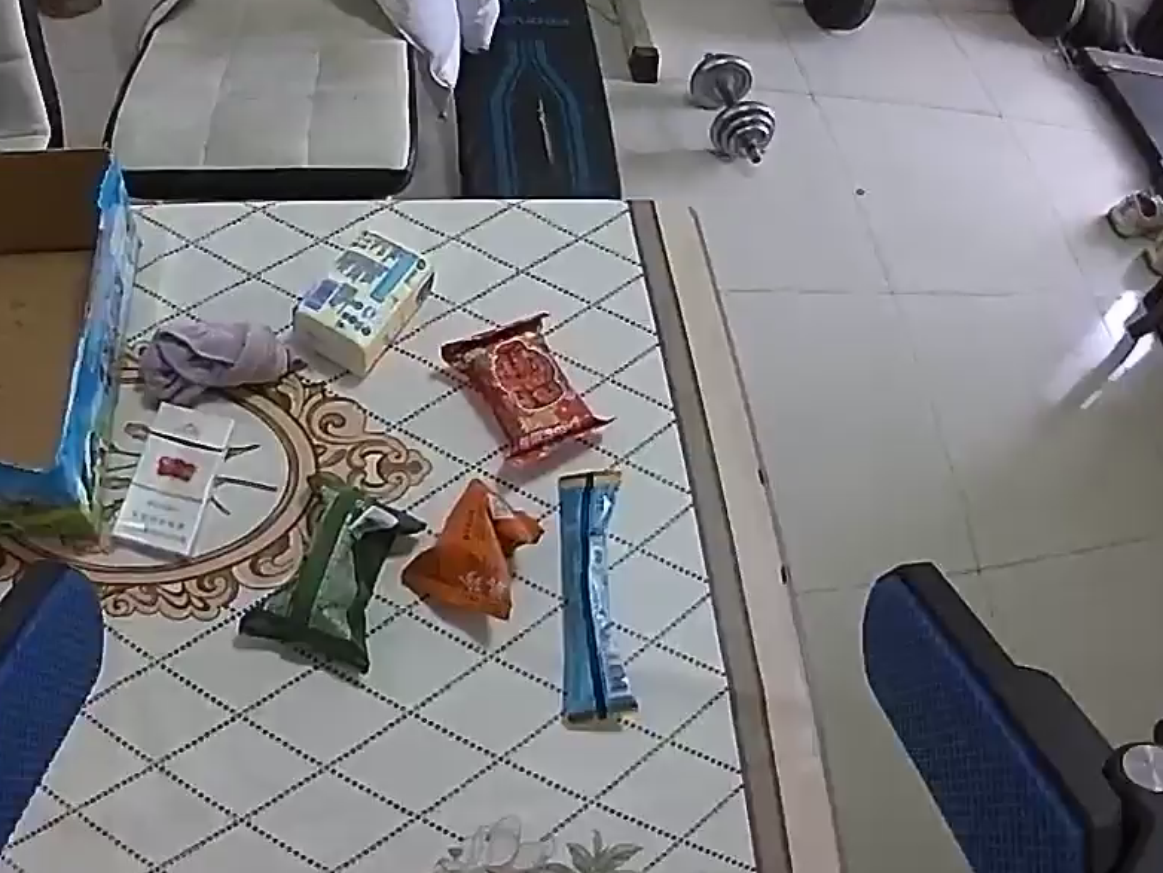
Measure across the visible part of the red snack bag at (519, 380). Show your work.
Real span ≈ 9.5 cm
Edges: (489, 331), (557, 443)
Span in pixels = √((557 - 489)² + (443 - 331)²) = 131 px
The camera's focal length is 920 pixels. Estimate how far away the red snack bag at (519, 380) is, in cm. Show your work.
Depth = focal length × real span / span in pixels = 920 × 9.5 / 131 = 66.7 cm
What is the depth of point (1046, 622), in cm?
128.8
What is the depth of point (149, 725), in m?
0.492
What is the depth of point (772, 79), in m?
2.026
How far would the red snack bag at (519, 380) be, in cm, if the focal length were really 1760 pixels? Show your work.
Depth = focal length × real span / span in pixels = 1760 × 9.5 / 131 = 127.6 cm
